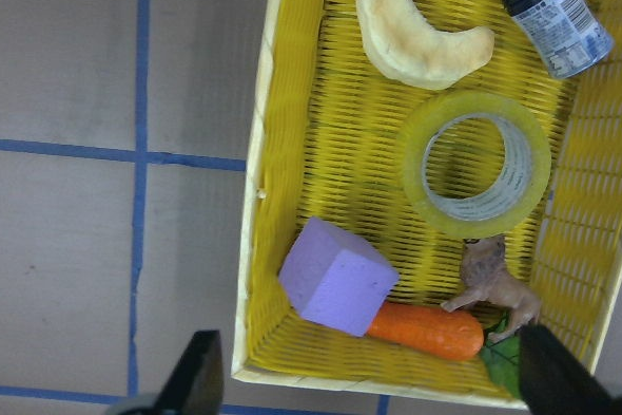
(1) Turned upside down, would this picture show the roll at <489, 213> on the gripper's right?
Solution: no
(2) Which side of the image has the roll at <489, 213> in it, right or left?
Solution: right
